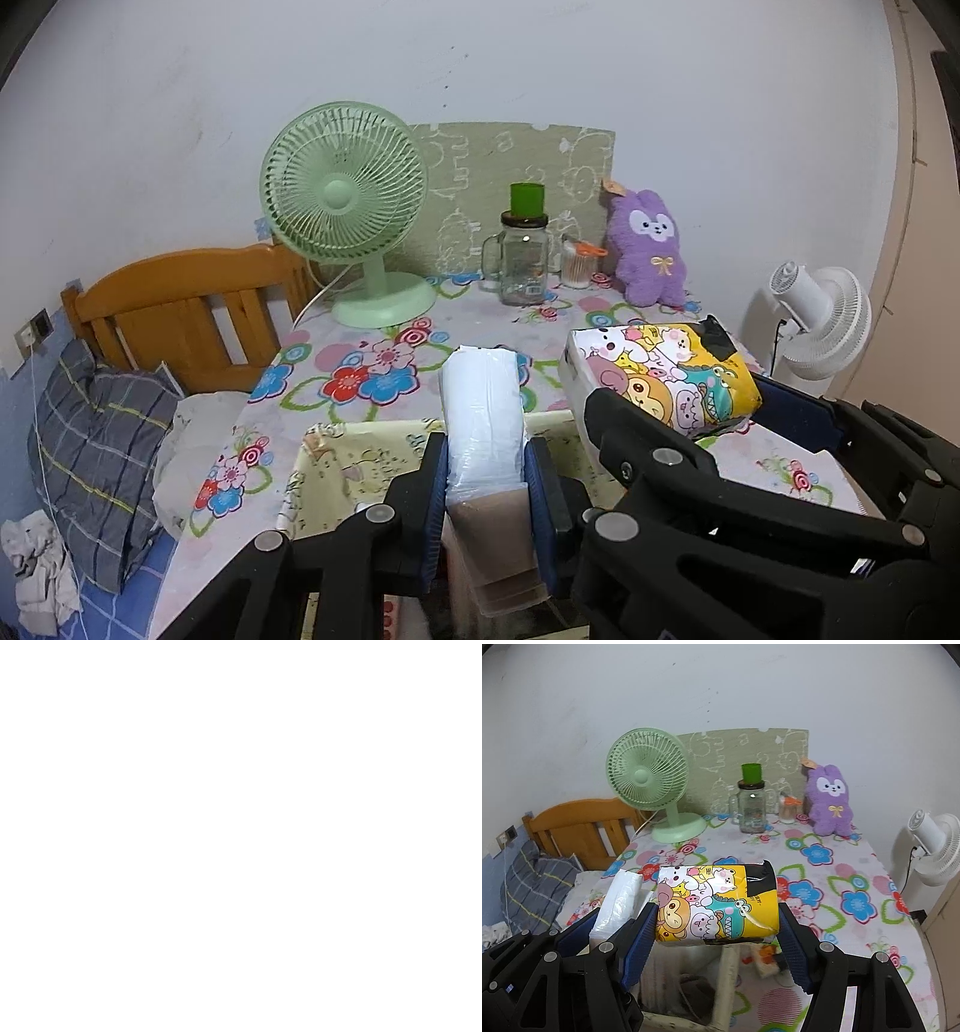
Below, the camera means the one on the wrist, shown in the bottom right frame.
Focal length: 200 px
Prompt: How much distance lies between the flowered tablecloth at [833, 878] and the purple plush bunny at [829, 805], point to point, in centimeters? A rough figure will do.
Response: A string stretched from the flowered tablecloth at [833, 878] to the purple plush bunny at [829, 805] would measure 22 centimetres.

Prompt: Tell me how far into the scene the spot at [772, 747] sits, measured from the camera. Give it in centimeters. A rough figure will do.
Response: From the lens, the spot at [772, 747] is about 58 centimetres away.

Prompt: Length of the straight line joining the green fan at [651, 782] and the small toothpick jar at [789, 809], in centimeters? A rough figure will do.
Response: The segment joining the green fan at [651, 782] and the small toothpick jar at [789, 809] has a length of 39 centimetres.

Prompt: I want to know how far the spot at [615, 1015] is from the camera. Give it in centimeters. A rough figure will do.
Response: The spot at [615, 1015] sits 4 centimetres from the camera.

